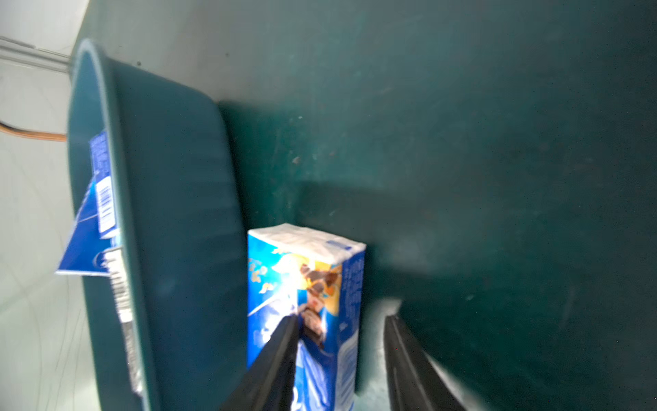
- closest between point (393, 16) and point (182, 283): point (393, 16)
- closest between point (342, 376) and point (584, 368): point (584, 368)
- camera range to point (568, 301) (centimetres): 6.7
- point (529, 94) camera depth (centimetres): 6.9
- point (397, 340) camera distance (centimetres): 7.9
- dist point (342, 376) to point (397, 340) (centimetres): 3.2
